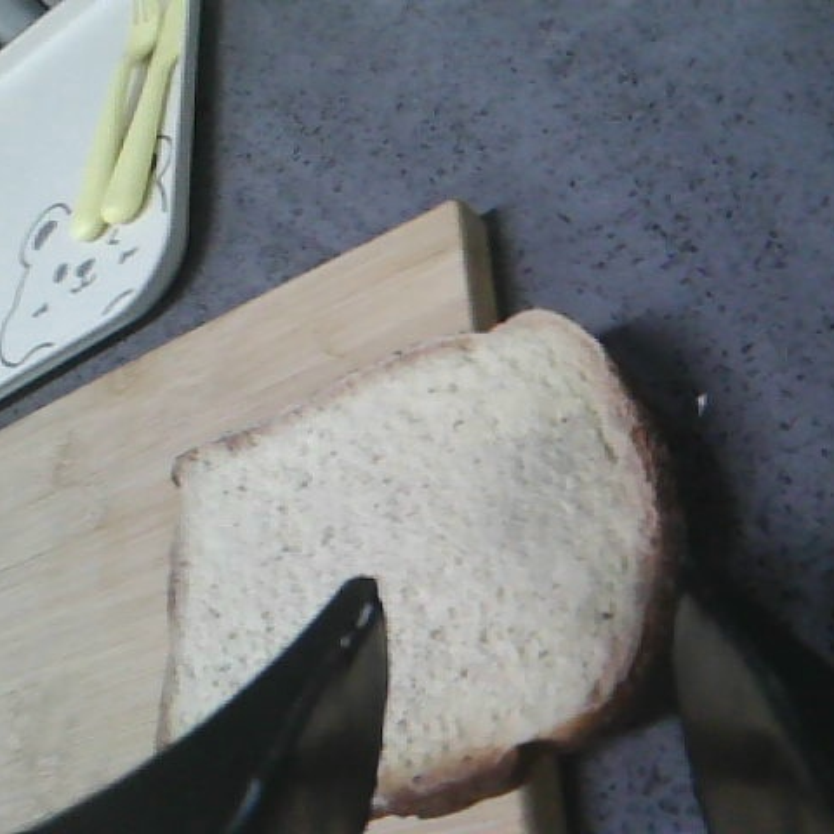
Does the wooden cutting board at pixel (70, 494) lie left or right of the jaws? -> left
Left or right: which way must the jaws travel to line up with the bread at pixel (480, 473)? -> left
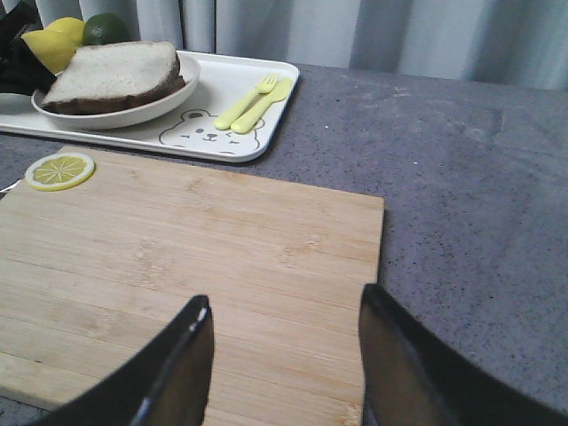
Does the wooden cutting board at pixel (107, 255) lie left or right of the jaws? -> left
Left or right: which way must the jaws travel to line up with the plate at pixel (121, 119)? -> left
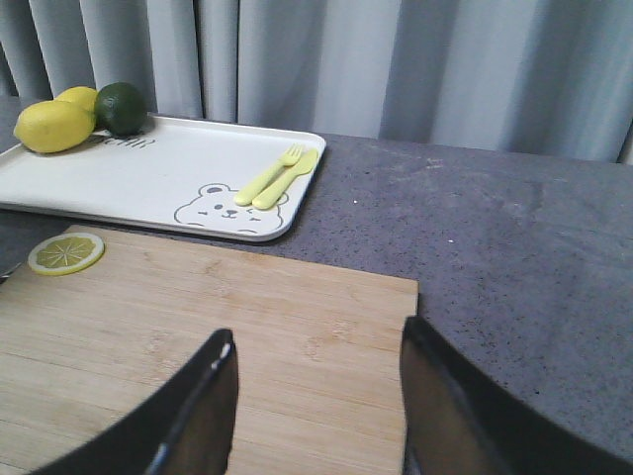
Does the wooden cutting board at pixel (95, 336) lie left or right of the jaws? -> left
